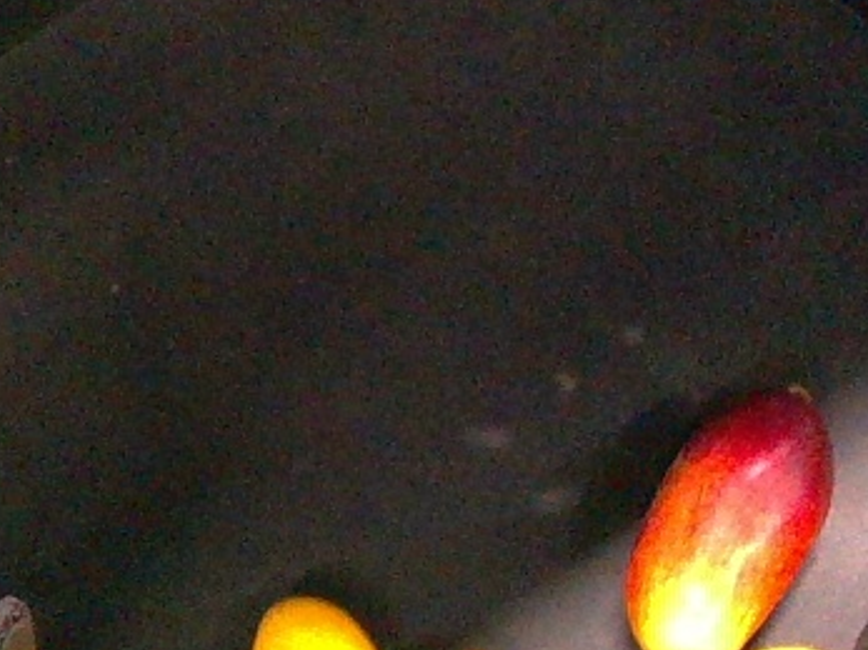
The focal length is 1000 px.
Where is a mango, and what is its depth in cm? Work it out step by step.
Position in the image: (731, 526)
Endpoints: (659, 494), (804, 567)
Size in the image = √((804 − 659)² + (567 − 494)²) = 162 px
Actual size ≈ 5.9 cm
Depth = focal length × actual size ÷ size in the image = 1000 × 5.9 ÷ 162 = 36.4 cm
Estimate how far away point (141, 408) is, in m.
0.519
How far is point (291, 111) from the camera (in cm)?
57.1
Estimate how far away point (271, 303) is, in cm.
52.5
